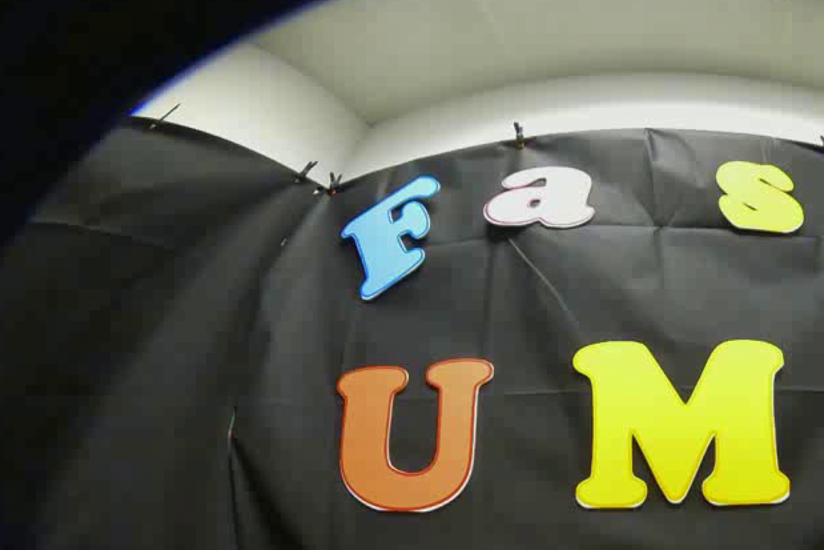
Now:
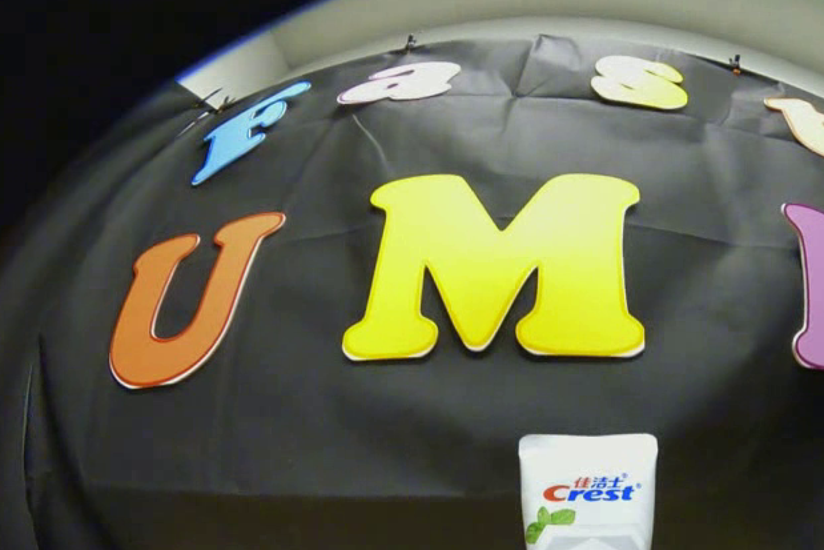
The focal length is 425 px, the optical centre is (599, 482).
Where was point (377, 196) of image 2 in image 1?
[578, 360]
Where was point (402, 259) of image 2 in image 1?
[613, 427]
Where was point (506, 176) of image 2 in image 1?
[679, 342]
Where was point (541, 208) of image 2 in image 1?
[711, 379]
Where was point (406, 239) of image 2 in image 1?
[613, 409]
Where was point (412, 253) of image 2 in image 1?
[619, 423]
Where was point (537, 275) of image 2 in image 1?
[714, 443]
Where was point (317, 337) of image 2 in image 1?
[549, 484]
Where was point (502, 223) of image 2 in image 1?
[684, 395]
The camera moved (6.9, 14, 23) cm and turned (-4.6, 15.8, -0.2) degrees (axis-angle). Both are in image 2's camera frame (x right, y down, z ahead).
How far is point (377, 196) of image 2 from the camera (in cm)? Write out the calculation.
Match in image 1: (578, 360)
Lens distortion: too large to triangulate
Estimated depth ≈ 36.5 cm
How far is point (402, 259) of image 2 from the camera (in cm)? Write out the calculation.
Match in image 1: (613, 427)
Lens distortion: too large to triangulate
Estimated depth ≈ 38.9 cm
